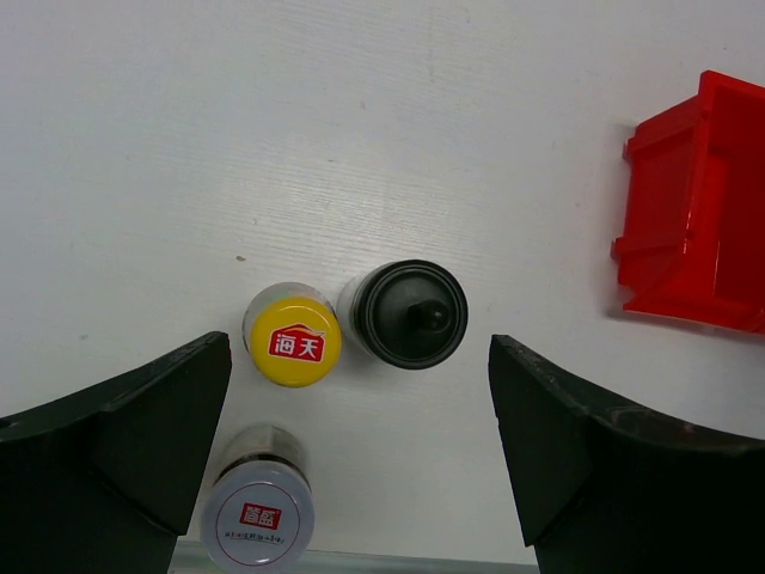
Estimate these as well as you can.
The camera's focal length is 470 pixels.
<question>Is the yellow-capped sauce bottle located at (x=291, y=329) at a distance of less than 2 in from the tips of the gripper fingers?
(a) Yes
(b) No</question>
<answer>(a) Yes</answer>
